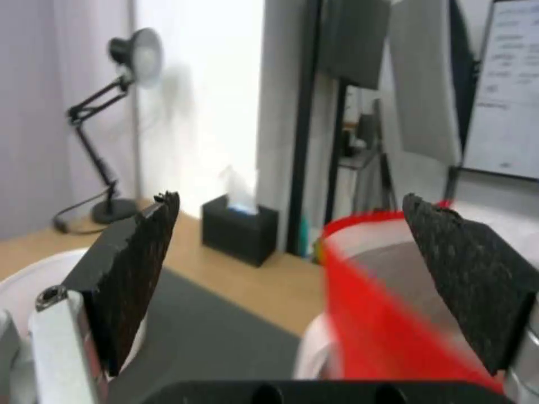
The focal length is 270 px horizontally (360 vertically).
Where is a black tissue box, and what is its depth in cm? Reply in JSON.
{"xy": [244, 236], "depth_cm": 73.0}
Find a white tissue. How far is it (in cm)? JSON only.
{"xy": [240, 178], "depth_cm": 76.1}
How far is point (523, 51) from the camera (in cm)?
203.1
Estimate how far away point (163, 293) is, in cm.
60.8
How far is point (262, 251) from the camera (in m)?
0.741
